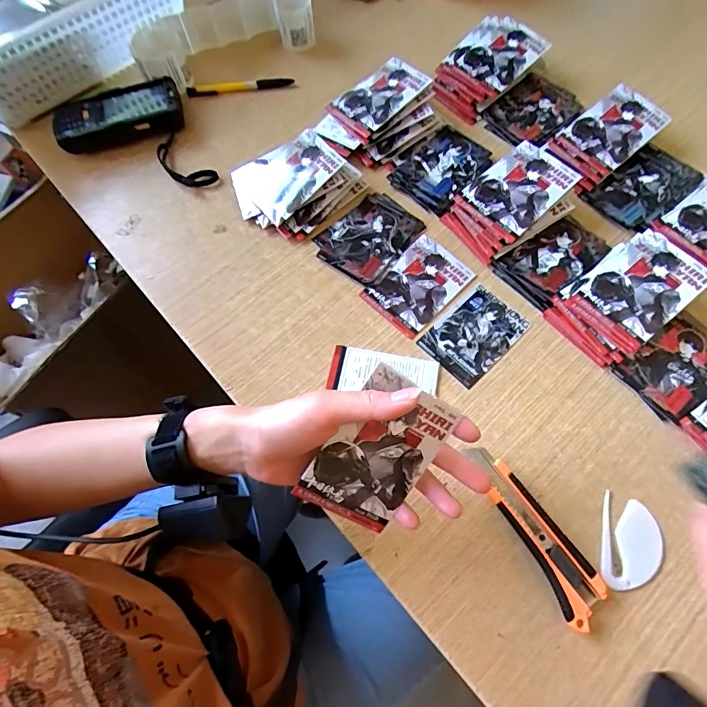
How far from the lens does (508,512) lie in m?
0.36

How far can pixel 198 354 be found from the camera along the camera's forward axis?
43.5 cm

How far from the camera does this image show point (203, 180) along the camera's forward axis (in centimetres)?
51.8

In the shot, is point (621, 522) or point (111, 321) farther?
point (111, 321)

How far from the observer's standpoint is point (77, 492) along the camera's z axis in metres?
0.32

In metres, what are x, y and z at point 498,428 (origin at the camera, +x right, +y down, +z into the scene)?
(0.134, 0.069, 0.396)

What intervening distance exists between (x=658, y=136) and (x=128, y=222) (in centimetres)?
63.9

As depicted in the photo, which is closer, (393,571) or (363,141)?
(393,571)

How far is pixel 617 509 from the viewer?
0.37 m

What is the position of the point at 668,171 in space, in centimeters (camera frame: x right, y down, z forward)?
(36.3, -21.0, 49.6)

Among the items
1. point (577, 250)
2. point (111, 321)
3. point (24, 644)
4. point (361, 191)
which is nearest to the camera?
point (24, 644)

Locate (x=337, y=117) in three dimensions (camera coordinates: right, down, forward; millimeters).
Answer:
(-21, -296, 539)

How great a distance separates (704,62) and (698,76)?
1.31 inches

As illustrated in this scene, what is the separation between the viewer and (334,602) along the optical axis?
21.73 inches

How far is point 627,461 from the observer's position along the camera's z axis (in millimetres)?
381

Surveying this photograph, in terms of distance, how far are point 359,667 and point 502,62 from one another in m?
0.76

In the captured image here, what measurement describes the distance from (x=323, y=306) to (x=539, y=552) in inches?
11.65

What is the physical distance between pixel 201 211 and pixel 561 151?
17.03 inches

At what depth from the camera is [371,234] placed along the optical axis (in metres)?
0.48

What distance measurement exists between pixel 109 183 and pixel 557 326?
0.56m

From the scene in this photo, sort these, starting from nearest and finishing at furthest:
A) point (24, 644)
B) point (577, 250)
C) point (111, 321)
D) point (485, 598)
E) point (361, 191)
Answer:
1. point (24, 644)
2. point (485, 598)
3. point (577, 250)
4. point (361, 191)
5. point (111, 321)

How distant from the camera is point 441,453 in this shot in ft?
0.99

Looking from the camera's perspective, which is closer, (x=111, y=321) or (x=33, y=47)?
(x=33, y=47)
